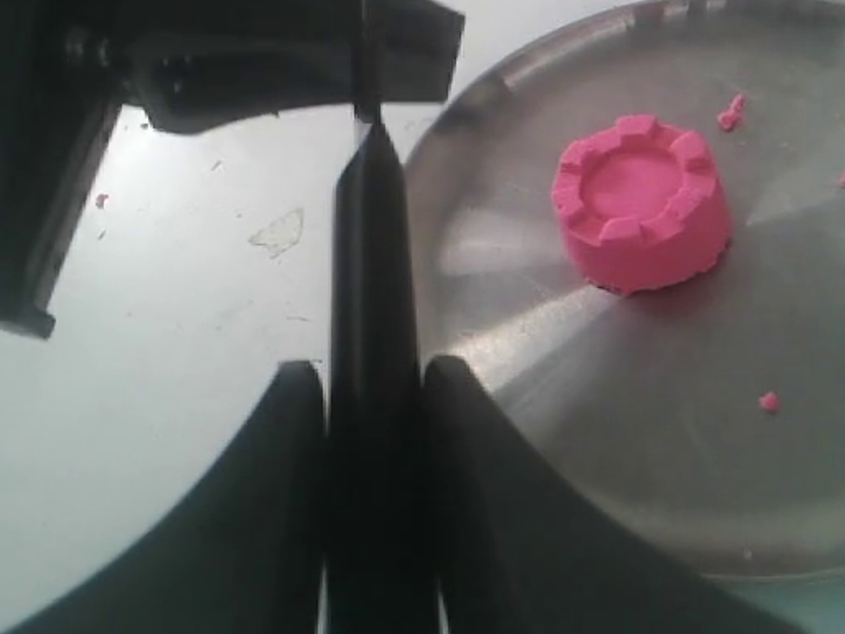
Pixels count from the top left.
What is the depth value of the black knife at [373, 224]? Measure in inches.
The depth is 4.7 in.
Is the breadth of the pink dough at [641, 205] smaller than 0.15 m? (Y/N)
Y
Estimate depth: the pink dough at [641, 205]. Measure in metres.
That's 0.327 m.
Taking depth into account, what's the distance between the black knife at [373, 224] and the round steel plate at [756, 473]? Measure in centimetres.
Estimated: 23.1 cm.
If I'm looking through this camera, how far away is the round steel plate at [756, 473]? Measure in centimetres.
I'd say 28.3 cm.
